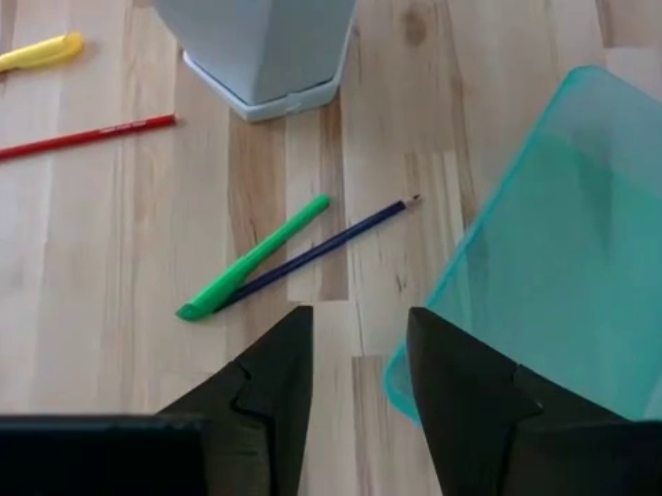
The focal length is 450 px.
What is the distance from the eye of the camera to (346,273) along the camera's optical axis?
325mm

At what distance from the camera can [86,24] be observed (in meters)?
0.36

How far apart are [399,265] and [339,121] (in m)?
0.12

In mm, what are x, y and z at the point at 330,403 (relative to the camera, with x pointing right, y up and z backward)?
(-1, -106, -305)

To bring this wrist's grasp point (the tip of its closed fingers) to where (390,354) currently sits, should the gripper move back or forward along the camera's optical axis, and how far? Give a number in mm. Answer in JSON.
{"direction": "forward", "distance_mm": 204}

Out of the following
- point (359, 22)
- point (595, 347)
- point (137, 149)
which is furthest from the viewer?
point (359, 22)

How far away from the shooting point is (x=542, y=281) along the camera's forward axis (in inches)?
12.88

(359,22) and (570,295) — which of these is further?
(359,22)

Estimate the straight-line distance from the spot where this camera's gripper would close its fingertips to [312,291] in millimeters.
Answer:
214

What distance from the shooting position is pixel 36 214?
1.079ft

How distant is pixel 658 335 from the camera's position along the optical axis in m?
0.32

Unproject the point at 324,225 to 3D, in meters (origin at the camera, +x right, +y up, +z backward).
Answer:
(-0.005, 0.017, -0.333)

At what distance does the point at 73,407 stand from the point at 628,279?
405 mm

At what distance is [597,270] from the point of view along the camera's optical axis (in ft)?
1.08

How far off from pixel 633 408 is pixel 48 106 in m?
0.49

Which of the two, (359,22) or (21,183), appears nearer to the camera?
(21,183)

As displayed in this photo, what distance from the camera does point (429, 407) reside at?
0.296 ft

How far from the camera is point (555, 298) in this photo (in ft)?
1.06

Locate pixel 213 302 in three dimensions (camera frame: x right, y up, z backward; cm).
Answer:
(-8.3, -3.8, -31.2)

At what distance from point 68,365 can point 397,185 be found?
269mm

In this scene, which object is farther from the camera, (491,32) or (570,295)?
(491,32)

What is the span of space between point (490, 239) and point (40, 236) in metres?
0.33

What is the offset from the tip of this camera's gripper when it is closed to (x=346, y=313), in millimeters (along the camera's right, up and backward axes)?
(2, -27, -209)

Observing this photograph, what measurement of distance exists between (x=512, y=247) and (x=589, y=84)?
15.7 cm

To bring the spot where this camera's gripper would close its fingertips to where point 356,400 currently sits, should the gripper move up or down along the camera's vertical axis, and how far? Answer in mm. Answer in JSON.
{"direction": "down", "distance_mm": 85}

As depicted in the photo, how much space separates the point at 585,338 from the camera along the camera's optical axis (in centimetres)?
31.9

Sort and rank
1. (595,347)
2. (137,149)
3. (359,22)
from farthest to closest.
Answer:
(359,22) → (137,149) → (595,347)
